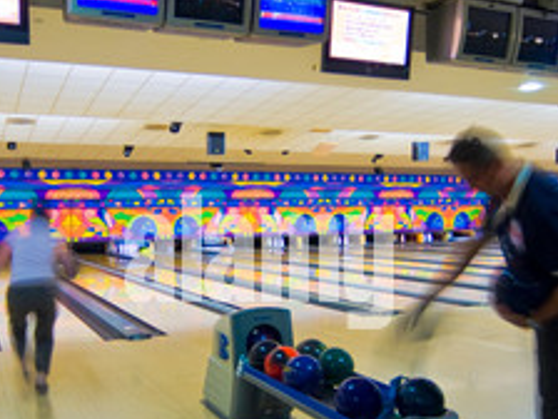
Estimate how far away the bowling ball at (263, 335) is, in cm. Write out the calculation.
Edges: (245, 342), (279, 333)
Physical size ~ 17.5 cm
Apparent size = sqrt((279 - 245)**2 + (342 - 333)**2) = 35 px
Focal length ~ 620 px
Distance from the camera = focal length * physical size / apparent size = 620 * 17.5 / 35 = 310.0 cm
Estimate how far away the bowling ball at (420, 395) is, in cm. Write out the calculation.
Edges: (395, 399), (445, 399)
Physical size ~ 17.2 cm
Apparent size = 445 - 395 = 50 px
Distance from the camera = focal length * physical size / apparent size = 620 * 17.2 / 50 = 213.3 cm
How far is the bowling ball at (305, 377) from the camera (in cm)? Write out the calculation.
Edges: (282, 374), (323, 374)
Physical size ~ 16.3 cm
Apparent size = 323 - 282 = 41 px
Distance from the camera = focal length * physical size / apparent size = 620 * 16.3 / 41 = 246.5 cm
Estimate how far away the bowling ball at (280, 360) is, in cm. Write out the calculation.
Edges: (290, 345), (269, 377)
Physical size ~ 16.0 cm
Apparent size = sqrt((290 - 269)**2 + (377 - 345)**2) = 38 px
Distance from the camera = focal length * physical size / apparent size = 620 * 16.0 / 38 = 261.1 cm
